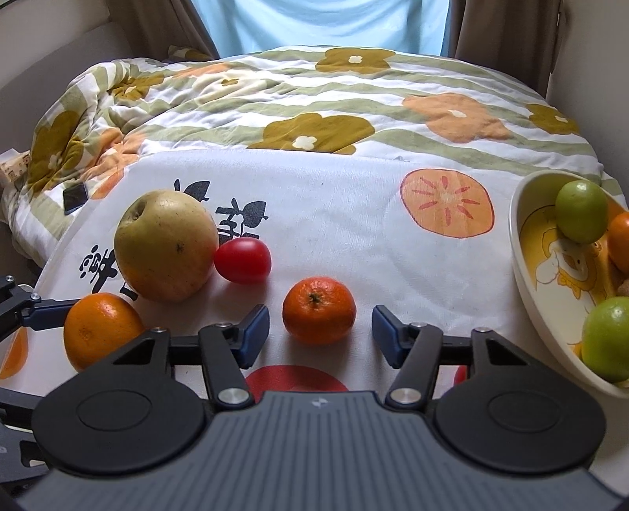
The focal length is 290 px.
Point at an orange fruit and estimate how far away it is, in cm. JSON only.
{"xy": [319, 307], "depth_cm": 14.6}
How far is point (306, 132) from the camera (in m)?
0.63
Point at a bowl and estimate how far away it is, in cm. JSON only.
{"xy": [564, 277], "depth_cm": 16.2}
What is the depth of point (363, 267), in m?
0.19
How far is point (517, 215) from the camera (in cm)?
17.1
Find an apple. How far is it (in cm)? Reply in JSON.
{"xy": [167, 236], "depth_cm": 15.0}
